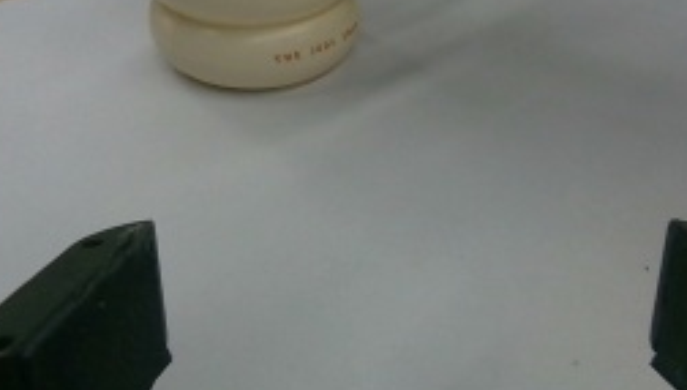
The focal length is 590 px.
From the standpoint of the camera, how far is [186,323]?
0.629ft

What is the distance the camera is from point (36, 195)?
0.234 m

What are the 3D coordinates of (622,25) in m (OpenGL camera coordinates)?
(0.164, 0.099, -0.343)

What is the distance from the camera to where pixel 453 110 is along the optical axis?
27.8 cm

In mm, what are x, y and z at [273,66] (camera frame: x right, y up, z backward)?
(-31, 57, -269)

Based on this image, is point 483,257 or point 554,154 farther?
point 554,154

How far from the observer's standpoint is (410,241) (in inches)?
8.58

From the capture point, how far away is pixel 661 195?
0.238 meters

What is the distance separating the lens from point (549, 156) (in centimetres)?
25.5

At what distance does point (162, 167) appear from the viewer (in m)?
0.247

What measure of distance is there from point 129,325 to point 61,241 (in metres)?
0.150

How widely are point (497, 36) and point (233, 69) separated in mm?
153

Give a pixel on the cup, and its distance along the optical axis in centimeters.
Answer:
[252,4], 24.9 centimeters

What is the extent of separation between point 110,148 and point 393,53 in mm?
150

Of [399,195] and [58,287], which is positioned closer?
[58,287]

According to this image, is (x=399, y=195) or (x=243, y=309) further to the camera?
(x=399, y=195)

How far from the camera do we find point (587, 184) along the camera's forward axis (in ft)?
0.795
